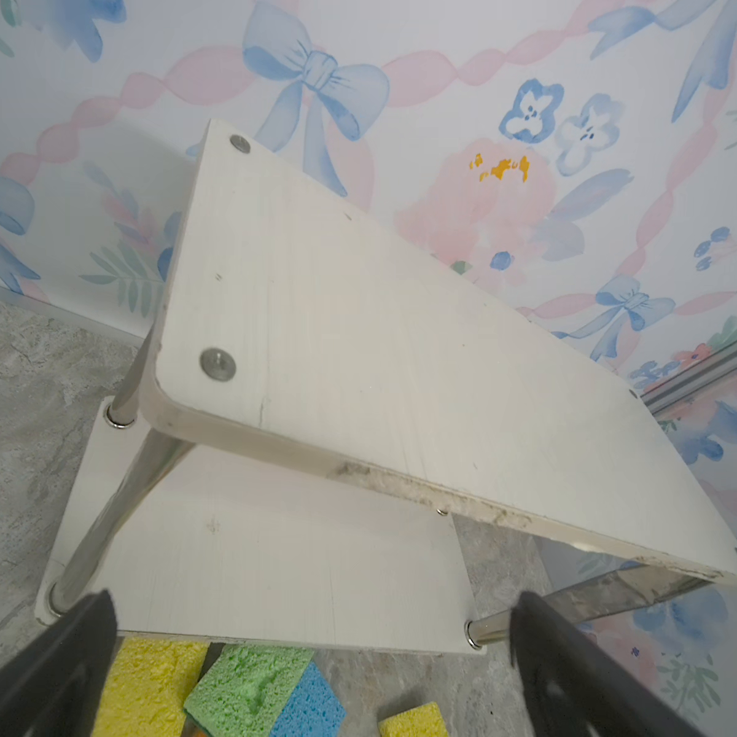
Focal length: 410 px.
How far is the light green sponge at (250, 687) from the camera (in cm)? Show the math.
Real span ≈ 7.1 cm
Edges: (212, 666), (284, 706)
Apparent span = √((284 − 212)² + (706 − 666)²) = 82 px
Depth = focal length × real span ÷ apparent span = 410 × 7.1 ÷ 82 = 35.5 cm
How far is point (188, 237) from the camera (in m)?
0.17
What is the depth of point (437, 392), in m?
0.21
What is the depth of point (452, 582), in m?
0.55
